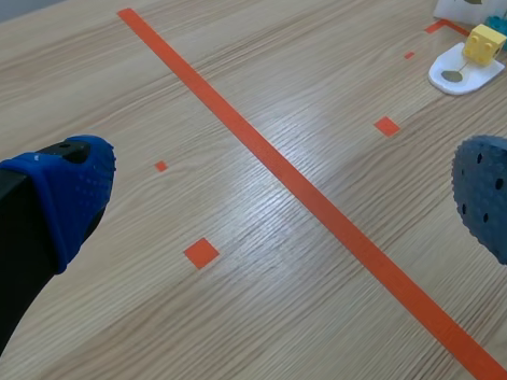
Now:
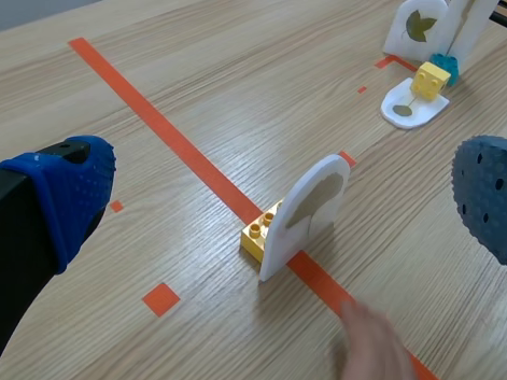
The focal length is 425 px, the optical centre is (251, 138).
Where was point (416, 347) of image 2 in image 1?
[455, 311]
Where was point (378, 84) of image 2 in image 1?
[427, 49]
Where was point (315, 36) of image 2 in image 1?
[362, 1]
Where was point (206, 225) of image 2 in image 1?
[246, 186]
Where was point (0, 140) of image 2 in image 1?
[55, 104]
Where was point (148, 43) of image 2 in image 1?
[192, 12]
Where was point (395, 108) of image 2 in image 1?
[444, 73]
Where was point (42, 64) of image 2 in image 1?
[93, 33]
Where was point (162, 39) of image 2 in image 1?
[206, 7]
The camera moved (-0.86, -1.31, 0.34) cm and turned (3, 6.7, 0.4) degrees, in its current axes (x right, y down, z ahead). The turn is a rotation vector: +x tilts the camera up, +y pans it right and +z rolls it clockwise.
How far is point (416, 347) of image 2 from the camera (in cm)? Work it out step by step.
In image 1: (455, 311)
Lens distortion: small
Corrected for the turn = (455, 311) rotated by (-3, -6.7, -0.4) degrees = (402, 327)
Parallax in y = 327 - 347 = -20 px
Pixels from centre = 327 - 138 = 189 px
Depth = (focal length · move down - pixels from centre · move ahead) / parallax = (425 · (-1.31) - 189 · 0.34) / (-20) = (-556.75 - 64.26) / (-20) = -621.01 / (-20) = 31.1 cm
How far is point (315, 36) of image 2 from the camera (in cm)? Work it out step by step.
In image 1: (362, 1)
Lens distortion: small
Corrected for the turn = (362, 1) rotated by (-3, -6.7, -0.4) degrees = (308, 27)
Parallax in y = 27 - 36 = -9 px, too small to triangulate
Depth ≈ 57.3 cm
